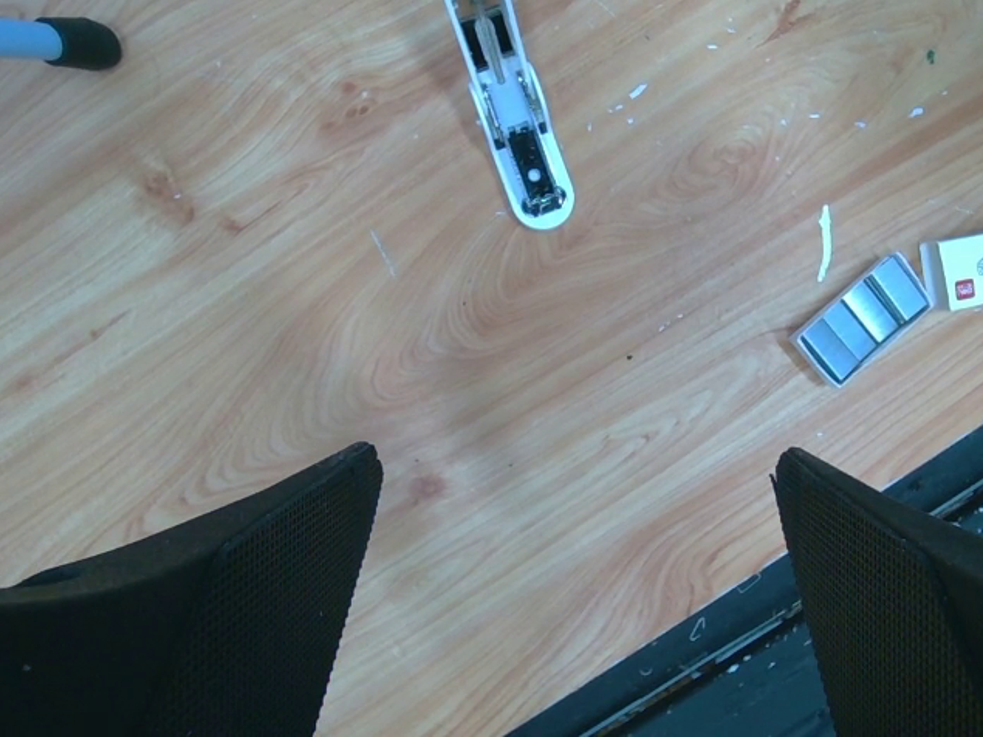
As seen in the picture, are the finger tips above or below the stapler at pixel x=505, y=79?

below

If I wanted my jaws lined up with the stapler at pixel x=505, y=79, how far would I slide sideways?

left: 3.1 cm

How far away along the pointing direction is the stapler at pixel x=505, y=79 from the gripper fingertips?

17.6 cm

